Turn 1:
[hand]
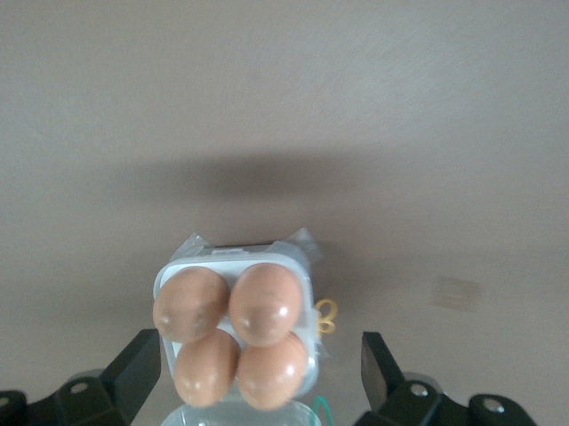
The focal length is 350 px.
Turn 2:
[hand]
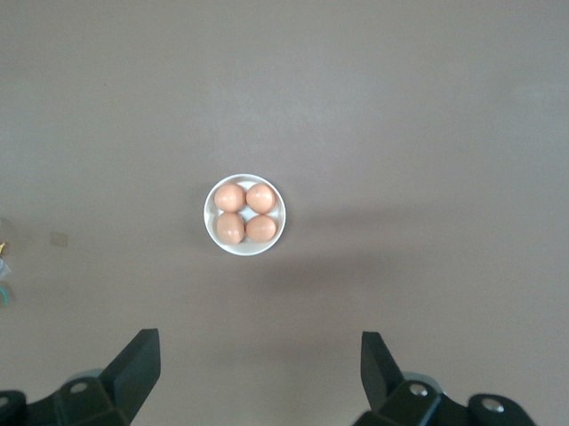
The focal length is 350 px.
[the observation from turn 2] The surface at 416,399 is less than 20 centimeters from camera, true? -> yes
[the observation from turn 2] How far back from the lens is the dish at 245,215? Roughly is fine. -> roughly 53 centimeters
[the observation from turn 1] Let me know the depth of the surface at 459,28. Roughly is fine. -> roughly 20 centimeters
